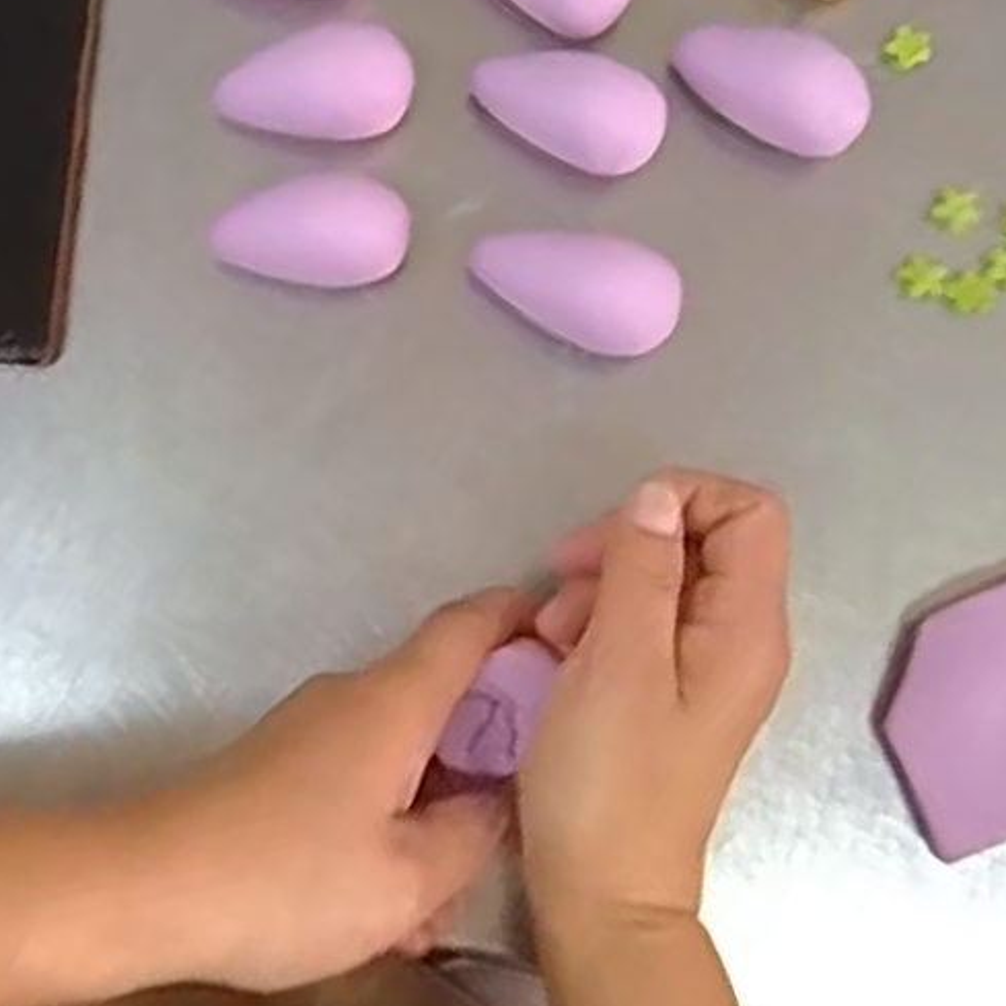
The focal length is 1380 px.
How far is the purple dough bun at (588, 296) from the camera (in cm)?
46.9
